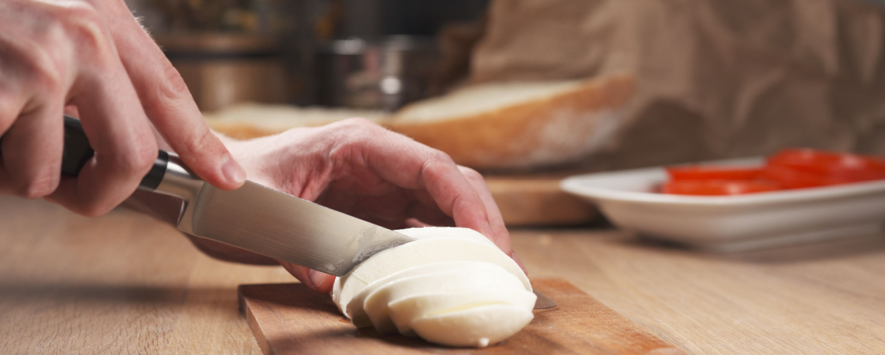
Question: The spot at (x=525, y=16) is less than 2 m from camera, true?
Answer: yes

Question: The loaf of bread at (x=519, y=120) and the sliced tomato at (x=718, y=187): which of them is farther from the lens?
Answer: the loaf of bread

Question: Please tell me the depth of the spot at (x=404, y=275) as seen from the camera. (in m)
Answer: approximately 0.384 m

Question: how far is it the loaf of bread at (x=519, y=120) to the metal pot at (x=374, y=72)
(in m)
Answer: approximately 0.223 m

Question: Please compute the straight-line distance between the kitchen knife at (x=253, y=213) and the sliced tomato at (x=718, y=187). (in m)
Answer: approximately 0.293 m

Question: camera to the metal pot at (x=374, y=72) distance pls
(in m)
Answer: approximately 0.859 m

